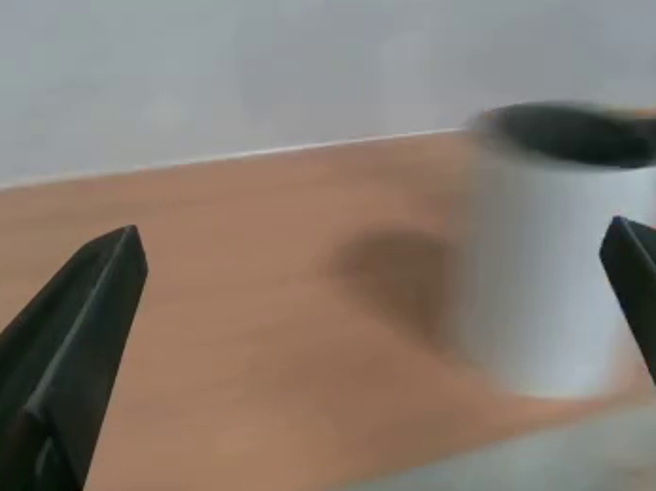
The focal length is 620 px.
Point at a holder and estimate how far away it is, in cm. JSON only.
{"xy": [549, 246], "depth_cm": 42.5}
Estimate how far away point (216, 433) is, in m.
0.459
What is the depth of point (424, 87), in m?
0.971
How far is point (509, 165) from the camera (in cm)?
42.3
